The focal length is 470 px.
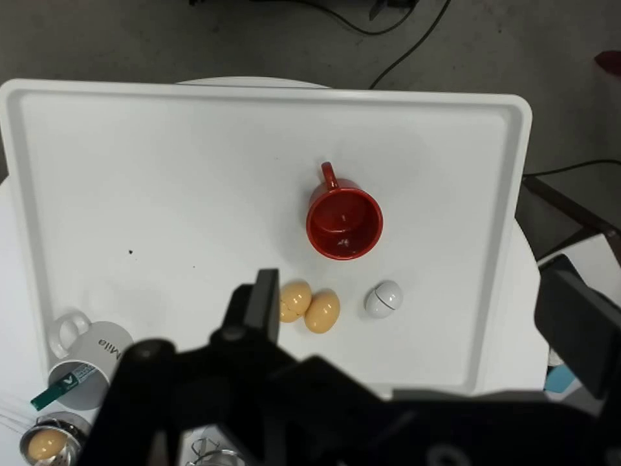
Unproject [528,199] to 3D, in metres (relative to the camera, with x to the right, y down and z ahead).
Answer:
(0.687, -0.105, 1.486)

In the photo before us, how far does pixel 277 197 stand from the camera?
63.5cm

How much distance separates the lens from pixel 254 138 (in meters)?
0.611

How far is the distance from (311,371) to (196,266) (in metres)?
0.596

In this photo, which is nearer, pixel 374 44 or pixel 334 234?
pixel 334 234

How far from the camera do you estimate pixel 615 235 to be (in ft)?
3.284

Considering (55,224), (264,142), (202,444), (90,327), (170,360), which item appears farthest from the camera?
(202,444)

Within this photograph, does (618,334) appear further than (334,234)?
No

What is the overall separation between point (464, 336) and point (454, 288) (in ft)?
0.267

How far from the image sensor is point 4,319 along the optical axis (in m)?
0.717

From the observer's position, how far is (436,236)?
65.2cm

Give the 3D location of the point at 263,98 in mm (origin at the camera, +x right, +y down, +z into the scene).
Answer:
(-59, -168, 595)

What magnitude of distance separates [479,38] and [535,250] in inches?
27.06

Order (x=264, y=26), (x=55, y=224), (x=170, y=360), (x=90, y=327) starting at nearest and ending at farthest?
(x=170, y=360) < (x=55, y=224) < (x=90, y=327) < (x=264, y=26)

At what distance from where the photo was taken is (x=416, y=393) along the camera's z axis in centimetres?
73.9

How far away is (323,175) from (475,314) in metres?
0.313

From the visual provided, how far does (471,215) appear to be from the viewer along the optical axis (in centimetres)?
64.1

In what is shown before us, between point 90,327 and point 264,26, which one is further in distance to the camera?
point 264,26

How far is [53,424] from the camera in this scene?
762 millimetres

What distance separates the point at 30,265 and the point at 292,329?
1.218ft

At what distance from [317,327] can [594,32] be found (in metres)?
1.263

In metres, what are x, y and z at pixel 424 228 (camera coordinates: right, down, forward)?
(0.156, -0.007, 0.648)

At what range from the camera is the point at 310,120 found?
60.5 cm
